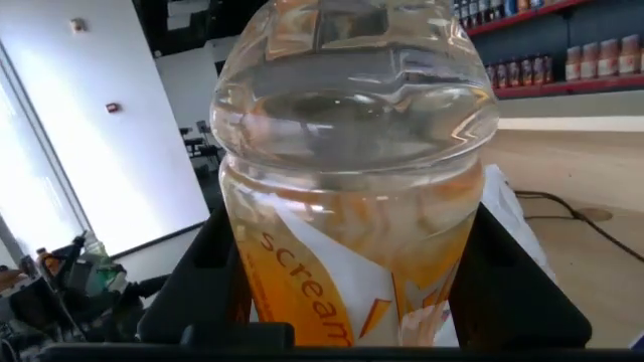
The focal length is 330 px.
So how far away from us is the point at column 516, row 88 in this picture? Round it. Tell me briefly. Estimated at 188 centimetres.
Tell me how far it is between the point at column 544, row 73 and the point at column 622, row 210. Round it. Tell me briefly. ~162 centimetres
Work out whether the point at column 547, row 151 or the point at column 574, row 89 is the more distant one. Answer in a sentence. The more distant is the point at column 574, row 89.
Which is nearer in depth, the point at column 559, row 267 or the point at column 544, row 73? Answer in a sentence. It looks like the point at column 559, row 267 is nearer.
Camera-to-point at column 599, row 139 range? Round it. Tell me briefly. Roughly 48 centimetres.
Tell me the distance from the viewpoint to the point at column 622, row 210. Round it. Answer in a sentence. The point at column 622, row 210 sits about 48 centimetres away.
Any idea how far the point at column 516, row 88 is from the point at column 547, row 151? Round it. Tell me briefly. Somewhere around 158 centimetres.
